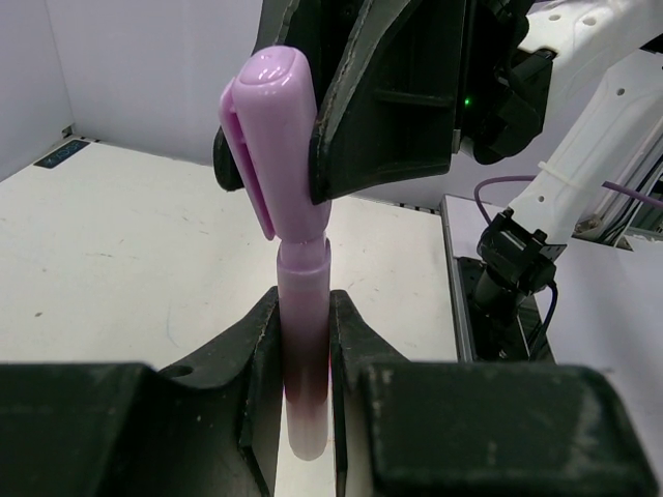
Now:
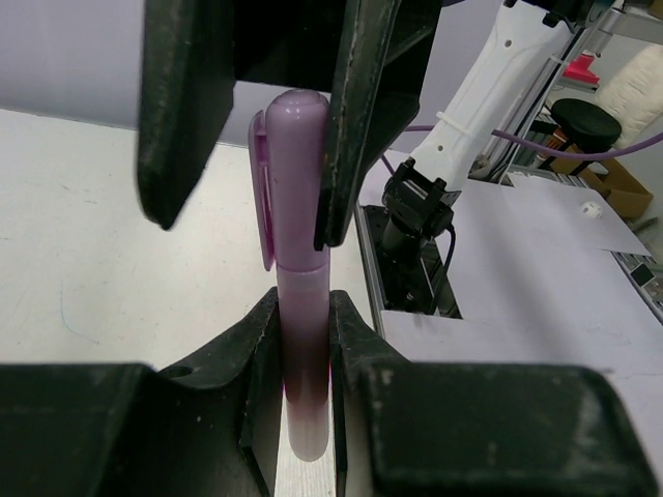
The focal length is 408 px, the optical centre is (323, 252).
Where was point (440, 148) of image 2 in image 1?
[541, 199]
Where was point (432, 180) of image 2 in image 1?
[531, 232]
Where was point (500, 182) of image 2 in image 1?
[616, 245]
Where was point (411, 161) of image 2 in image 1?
[509, 211]
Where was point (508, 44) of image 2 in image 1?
[620, 92]
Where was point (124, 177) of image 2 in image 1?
[234, 213]
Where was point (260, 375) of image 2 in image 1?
on the gripper
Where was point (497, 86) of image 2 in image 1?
[609, 135]
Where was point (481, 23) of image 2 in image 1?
[594, 78]
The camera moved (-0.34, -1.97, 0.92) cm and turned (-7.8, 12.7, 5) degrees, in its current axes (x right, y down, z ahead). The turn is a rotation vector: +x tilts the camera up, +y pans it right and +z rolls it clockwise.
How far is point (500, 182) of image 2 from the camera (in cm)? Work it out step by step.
Same point in image 1: (616, 245)
Lens distortion: small
Corrected for the turn = (616, 245) rotated by (7.8, -12.7, -5) degrees = (495, 174)
Shift in y = 174 - 182 = -8 px, too small to triangulate
Estimated depth ≈ 84.5 cm
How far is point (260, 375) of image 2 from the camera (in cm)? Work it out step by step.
Same point in image 1: it moves with the camera, so can't triangulate
Estimated depth ≈ 7.3 cm
